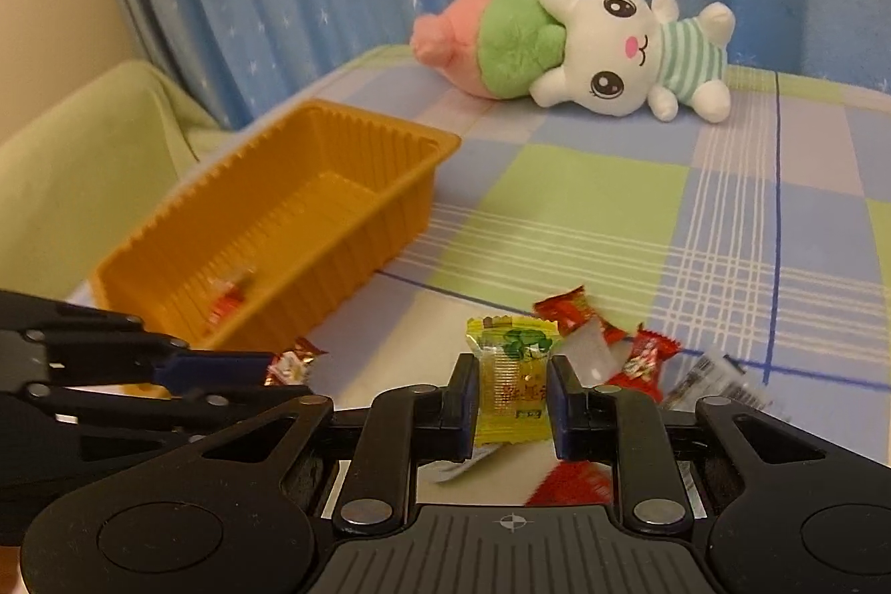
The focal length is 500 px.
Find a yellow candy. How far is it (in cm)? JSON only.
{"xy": [511, 376], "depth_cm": 13.8}
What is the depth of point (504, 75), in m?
0.45
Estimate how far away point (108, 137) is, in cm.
96.5
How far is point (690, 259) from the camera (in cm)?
30.2
